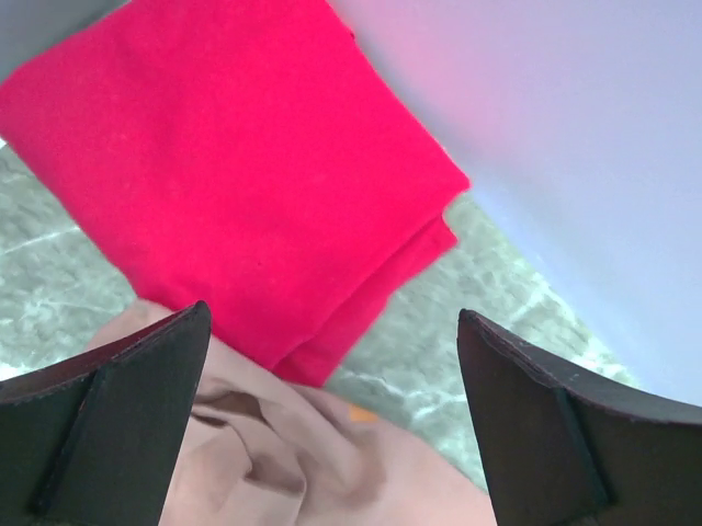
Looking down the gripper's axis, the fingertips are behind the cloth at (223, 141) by 14.7 centimetres.
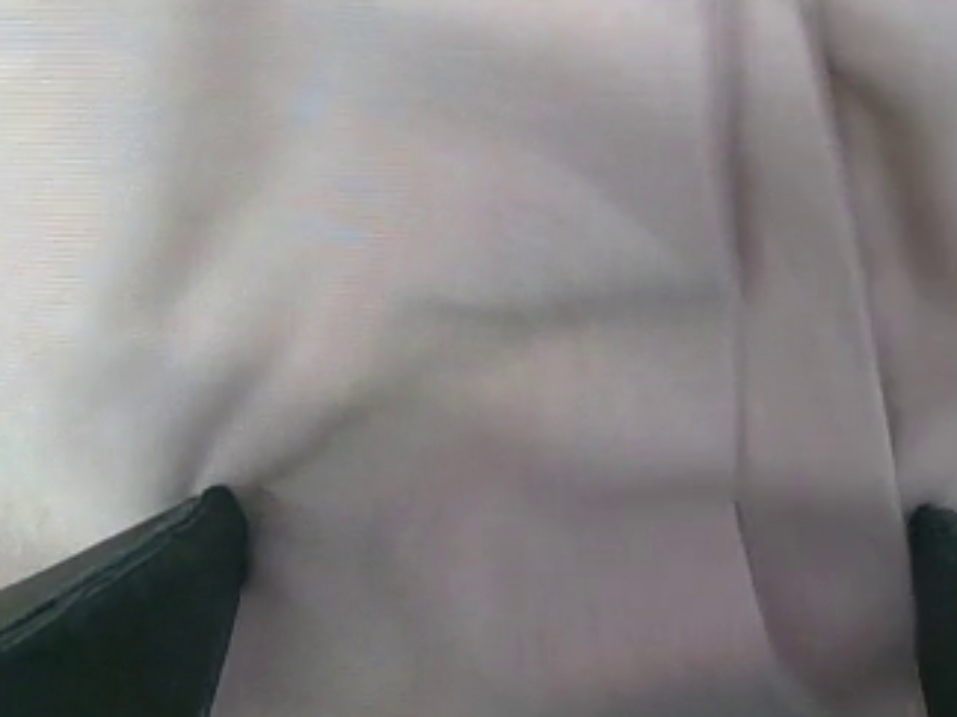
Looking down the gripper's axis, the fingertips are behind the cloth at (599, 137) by 3.3 centimetres.
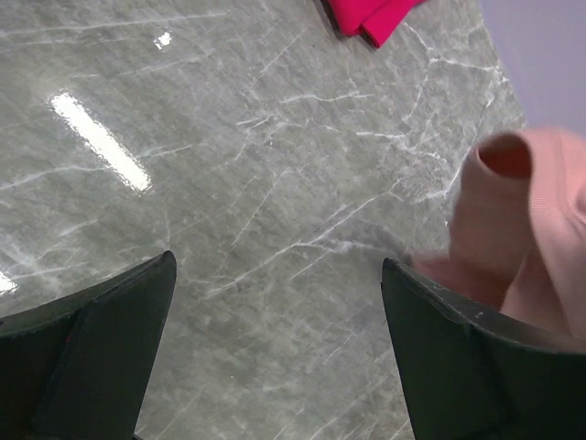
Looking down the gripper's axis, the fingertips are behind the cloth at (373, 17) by 34.8 centimetres.
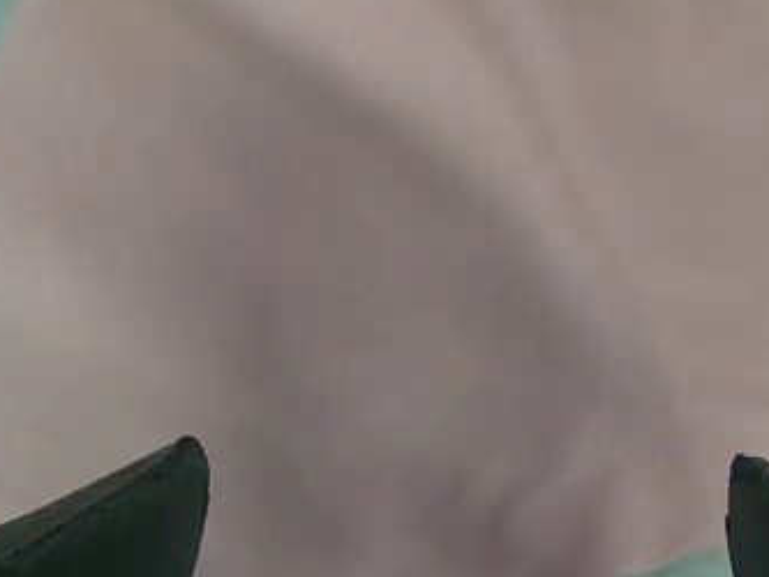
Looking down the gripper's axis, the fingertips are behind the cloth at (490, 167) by 8.2 centimetres.
